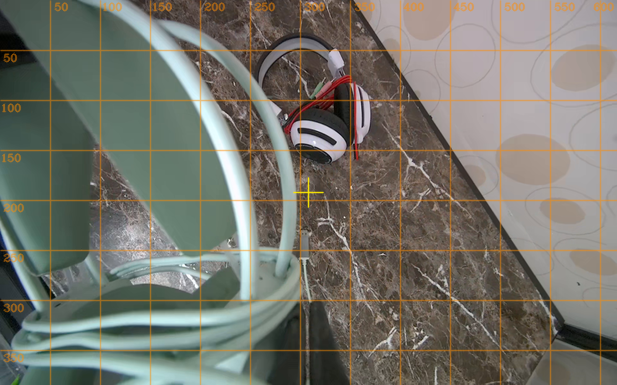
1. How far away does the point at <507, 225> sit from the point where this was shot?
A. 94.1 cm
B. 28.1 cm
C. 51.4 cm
C
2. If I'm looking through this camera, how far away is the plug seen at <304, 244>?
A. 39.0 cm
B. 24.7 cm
A
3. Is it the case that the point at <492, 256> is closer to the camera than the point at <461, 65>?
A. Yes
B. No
B
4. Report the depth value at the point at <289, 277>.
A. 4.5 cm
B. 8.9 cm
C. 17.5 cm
B
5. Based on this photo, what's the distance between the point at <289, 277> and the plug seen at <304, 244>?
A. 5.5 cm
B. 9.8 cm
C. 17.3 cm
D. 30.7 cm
D
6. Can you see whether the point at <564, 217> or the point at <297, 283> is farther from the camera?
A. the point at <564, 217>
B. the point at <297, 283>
A
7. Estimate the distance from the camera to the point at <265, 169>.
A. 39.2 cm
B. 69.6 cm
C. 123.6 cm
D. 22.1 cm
A
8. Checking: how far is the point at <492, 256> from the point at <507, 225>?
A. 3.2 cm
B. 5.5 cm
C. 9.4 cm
C
